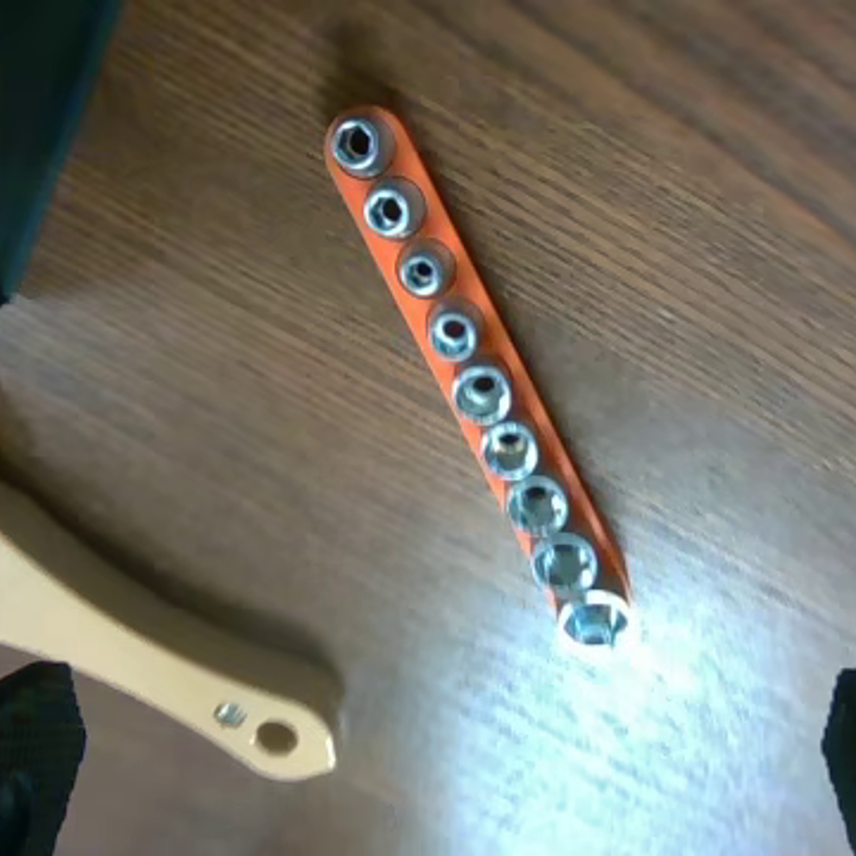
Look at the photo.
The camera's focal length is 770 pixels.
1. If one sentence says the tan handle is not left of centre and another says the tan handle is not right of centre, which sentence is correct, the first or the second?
the second
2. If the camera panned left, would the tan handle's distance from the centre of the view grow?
no
